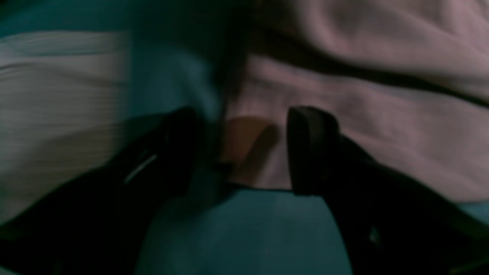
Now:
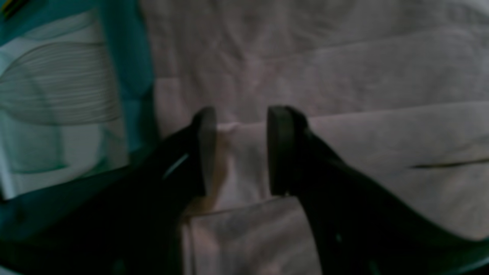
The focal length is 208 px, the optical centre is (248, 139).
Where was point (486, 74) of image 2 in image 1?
out of view
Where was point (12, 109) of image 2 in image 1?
out of view
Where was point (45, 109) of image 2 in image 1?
out of view
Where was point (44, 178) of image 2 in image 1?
out of view
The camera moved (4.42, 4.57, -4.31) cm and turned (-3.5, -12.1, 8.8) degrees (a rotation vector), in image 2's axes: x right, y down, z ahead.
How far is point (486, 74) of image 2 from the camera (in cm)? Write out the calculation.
Match in image 1: out of view, so can't triangulate
Depth ~ 16.8 cm
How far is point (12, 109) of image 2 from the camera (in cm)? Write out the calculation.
Match in image 1: out of view, so can't triangulate
Depth ~ 15.2 cm
